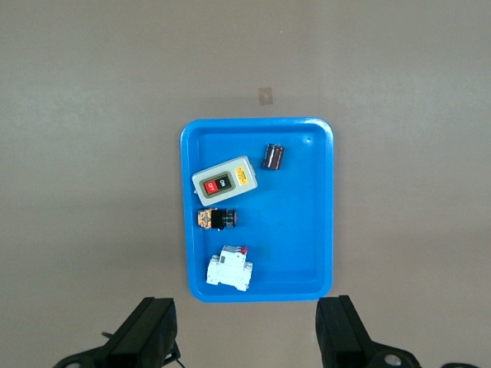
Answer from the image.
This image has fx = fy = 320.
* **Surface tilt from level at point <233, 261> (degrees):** 6
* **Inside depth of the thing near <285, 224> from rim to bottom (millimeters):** 31
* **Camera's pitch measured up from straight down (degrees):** 7
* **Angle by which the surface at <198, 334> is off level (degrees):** 0
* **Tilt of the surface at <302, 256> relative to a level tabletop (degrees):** 1
